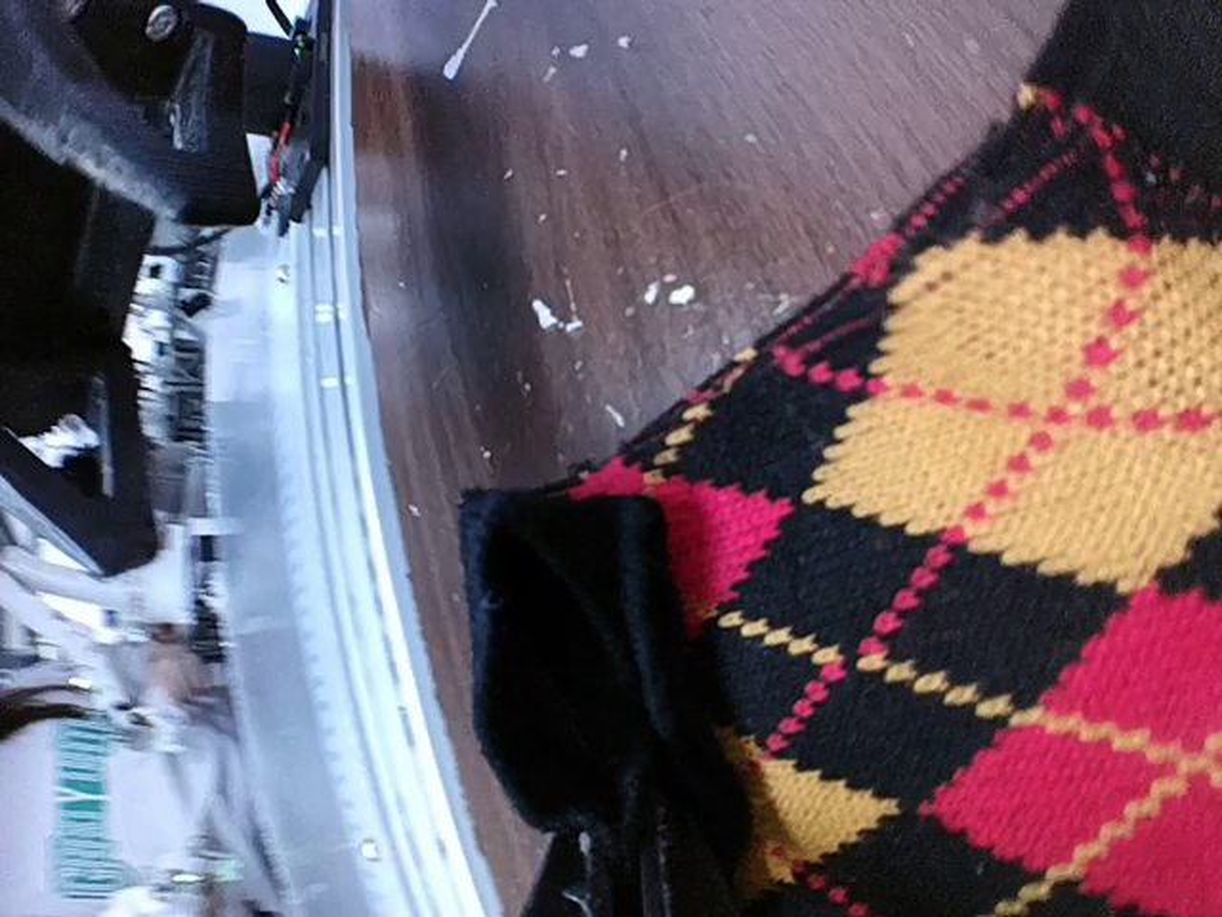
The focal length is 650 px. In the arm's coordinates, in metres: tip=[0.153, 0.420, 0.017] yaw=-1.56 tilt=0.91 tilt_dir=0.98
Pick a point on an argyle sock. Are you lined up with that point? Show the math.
Argyle sock: pixel (940, 501)
Where the gripper would land, going straight down: (673, 783)
Error right in the picture ≈ 0.047 m
Error up in the picture ≈ 0.048 m
Picture right, in the arm's axes = (cos(yaw), sin(yaw)) = (cos(-1.56), sin(-1.56)) = (0.011, -1.000)
Picture up, in the arm's axes = (-sin(yaw), cos(yaw)) = (1.000, 0.011)
Move = error right · picture right + error up · picture up = 0.047 · (0.011, -1.000) + 0.048 · (1.000, 0.011) = (0.049, -0.046) m
Target = tip + move = (0.153, 0.420) + (0.049, -0.046) = (0.202, 0.374) m
Distance to move = √(0.049² + (-0.046)²) = 0.067 m
Lined up (within 0.02 m)? 0.067 ≥ 0.02, so no
